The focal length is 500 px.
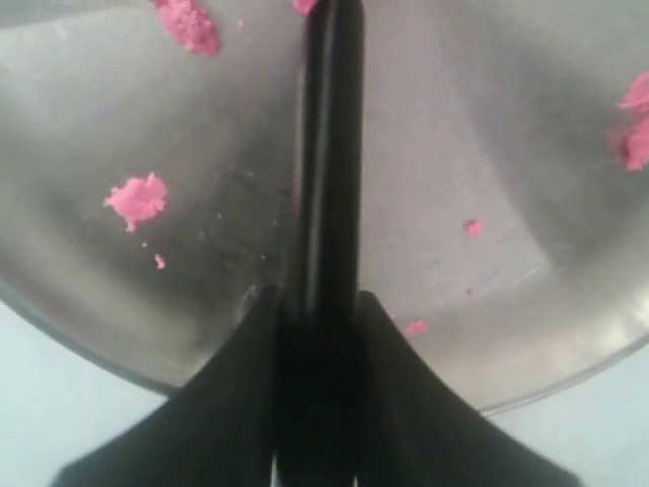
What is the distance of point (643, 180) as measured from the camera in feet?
0.473

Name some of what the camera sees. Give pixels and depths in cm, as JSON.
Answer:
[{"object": "black knife", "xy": [327, 151], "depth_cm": 11.5}]

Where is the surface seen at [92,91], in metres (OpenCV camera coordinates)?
(-0.057, -0.032, 0.125)

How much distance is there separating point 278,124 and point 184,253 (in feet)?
0.141

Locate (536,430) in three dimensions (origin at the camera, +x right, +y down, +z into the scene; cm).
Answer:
(7.0, 6.9, 16.5)

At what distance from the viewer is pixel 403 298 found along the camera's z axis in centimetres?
14.4

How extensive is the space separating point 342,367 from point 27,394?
0.319ft

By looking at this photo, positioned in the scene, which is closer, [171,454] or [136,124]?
[171,454]

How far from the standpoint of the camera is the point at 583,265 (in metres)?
0.148

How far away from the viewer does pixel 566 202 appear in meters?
0.145

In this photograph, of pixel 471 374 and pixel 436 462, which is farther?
pixel 471 374

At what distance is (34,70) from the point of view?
0.399ft

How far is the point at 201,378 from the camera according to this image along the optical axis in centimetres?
8.5

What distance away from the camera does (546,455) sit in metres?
0.167

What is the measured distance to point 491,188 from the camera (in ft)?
0.465

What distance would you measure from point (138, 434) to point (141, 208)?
7.5 cm

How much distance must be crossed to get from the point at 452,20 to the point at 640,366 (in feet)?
0.419
